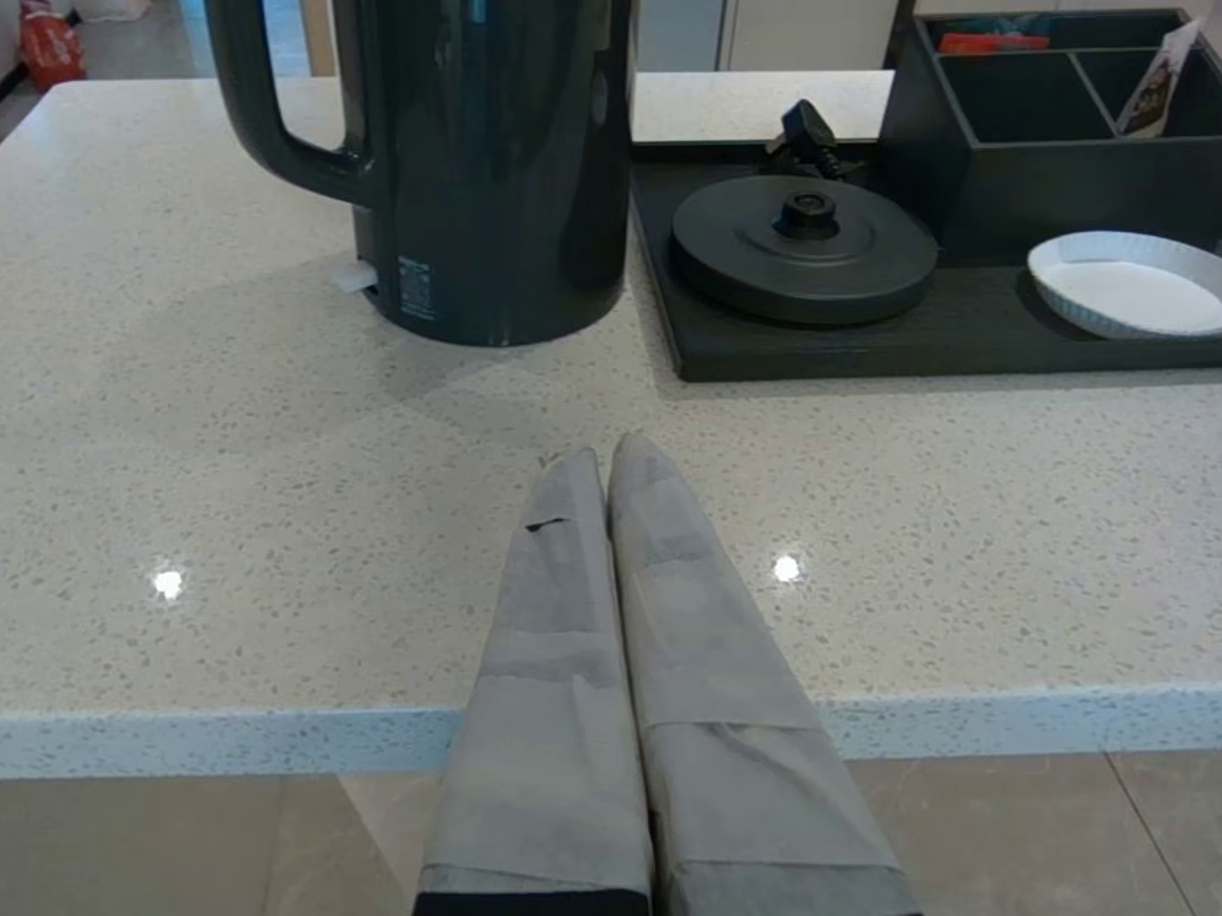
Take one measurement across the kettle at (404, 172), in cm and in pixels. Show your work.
True span ≈ 16.7 cm
Edges: (268, 172), (628, 172)
Span in the image = 628 - 268 = 360 px
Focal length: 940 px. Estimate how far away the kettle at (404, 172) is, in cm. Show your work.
Depth = focal length * true span / span in the image = 940 * 16.7 / 360 = 43.6 cm
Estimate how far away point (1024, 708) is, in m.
0.32
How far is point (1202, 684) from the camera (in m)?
0.32
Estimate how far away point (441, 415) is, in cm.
42.5
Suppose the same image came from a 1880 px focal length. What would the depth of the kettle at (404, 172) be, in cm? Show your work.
Depth = focal length * true span / span in the image = 1880 * 16.7 / 360 = 87.2 cm
